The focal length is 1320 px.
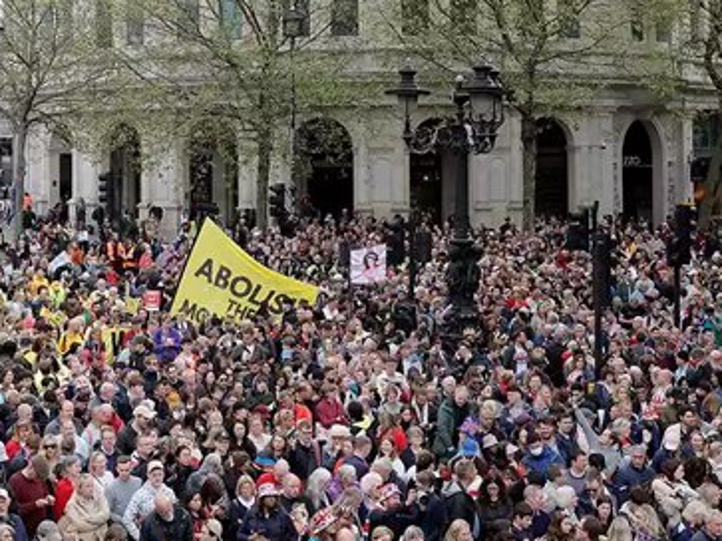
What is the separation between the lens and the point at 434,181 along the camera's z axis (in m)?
51.6

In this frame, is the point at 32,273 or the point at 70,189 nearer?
the point at 32,273

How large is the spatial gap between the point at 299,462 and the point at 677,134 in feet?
143

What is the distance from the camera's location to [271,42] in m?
38.7

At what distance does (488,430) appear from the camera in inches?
564

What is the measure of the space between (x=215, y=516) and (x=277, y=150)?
107 feet

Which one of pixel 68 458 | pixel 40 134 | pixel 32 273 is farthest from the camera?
pixel 40 134

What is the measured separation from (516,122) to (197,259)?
30.1m

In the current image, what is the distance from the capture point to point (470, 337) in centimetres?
1983

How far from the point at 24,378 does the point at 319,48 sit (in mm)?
31311

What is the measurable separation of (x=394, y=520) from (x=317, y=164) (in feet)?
127

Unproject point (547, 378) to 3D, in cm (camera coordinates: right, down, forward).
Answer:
(248, 144, 1823)

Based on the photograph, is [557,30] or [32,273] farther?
[557,30]

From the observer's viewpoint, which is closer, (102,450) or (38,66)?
(102,450)

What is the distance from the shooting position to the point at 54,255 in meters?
32.7

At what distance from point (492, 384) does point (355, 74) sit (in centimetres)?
2999

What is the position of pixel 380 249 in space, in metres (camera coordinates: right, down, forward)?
(0.33, -0.37, 23.39)

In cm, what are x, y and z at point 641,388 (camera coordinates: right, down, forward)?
(360, 151, 1769)

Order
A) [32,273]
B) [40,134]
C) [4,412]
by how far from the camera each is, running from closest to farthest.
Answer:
[4,412], [32,273], [40,134]

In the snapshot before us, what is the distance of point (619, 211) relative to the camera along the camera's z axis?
164ft

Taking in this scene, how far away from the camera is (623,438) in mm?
14035

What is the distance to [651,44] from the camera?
164 feet

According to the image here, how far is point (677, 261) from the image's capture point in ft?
80.3
